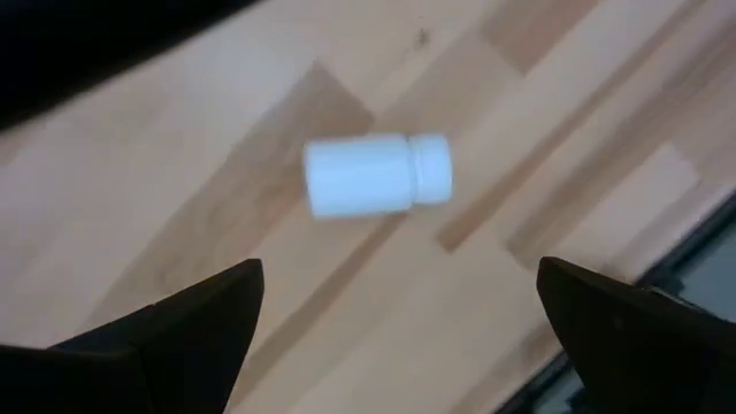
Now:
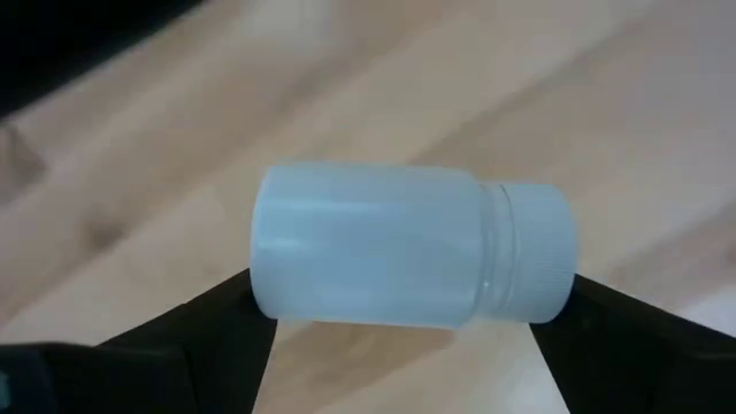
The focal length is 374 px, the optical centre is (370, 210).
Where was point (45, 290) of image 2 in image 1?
[11, 172]
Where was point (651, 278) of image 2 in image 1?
[519, 35]
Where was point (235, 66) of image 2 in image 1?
out of view
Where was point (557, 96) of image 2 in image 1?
out of view
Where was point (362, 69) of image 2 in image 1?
out of view
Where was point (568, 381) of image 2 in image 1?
on the gripper
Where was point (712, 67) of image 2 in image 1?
out of view
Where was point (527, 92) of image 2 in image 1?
out of view
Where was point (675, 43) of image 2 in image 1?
out of view
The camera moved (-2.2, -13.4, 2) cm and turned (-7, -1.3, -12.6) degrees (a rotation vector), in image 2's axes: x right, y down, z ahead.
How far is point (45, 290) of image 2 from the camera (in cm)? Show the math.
Match in image 1: (11, 172)
Lens distortion: small
Corrected for the turn = (11, 172) rotated by (7, 1.3, 12.6) degrees = (38, 48)
Disparity in y = 48 - 290 = -242 px
Pixels from centre = 48 - 210 = -162 px
Depth = (focal length × move down - pixels from centre × move ahead) / disparity = (374 × (-13.4) - (-162) × 2) / (-242) = (-5011.6 - (-324)) / (-242) = -4687.6 / (-242) = 19.4 cm
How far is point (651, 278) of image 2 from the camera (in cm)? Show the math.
Match in image 1: (519, 35)
Lens distortion: small
Corrected for the turn = (519, 35) rotated by (7, 1.3, 12.6) degrees = (581, 15)
Disparity in y = 15 - 278 = -263 px
Pixels from centre = 15 - 210 = -195 px
Depth = (focal length × move down - pixels from centre × move ahead) / disparity = (374 × (-13.4) - (-195) × 2) / (-263) = (-5011.6 - (-390)) / (-263) = -4621.6 / (-263) = 17.6 cm
